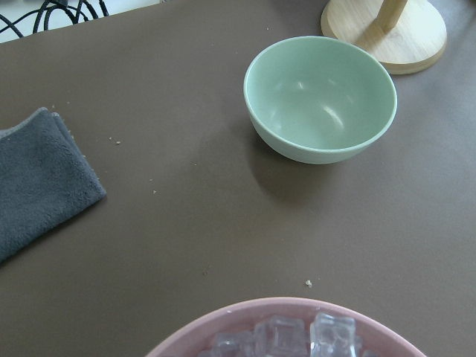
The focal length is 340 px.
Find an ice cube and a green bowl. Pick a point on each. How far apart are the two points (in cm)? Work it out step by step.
Ice cube: at (280, 336), depth ~ 19.0 cm
Green bowl: at (321, 98), depth ~ 35.2 cm
Difference in the image plane ~ 18.0 cm
Depth difference = 35.2 - 19.0 = 16.2 cm
Straight-line distance = sqrt(difference in the image plane**2 + depth difference**2) = sqrt(18.0**2 + 16.2**2) = 24.2 cm
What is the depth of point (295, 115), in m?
0.347
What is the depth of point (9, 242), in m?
0.281
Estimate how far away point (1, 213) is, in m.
0.295
